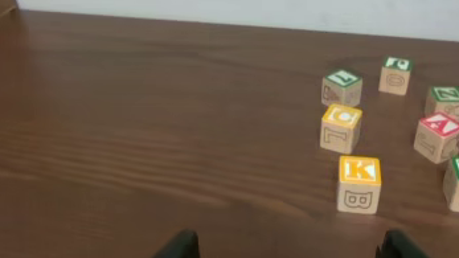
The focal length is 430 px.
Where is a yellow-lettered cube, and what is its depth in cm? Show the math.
Pixel: (343, 117)
Edges: (337, 151), (343, 106)
Apparent size = sqrt((343 - 337)^2 + (151 - 106)^2) = 45 px
Actual size ≈ 4.0 cm
Distance from the camera = focal length * actual size / apparent size = 430 * 4.0 / 45 = 38.2 cm
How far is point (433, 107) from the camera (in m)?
0.413
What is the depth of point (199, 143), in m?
0.393
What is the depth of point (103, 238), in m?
0.300
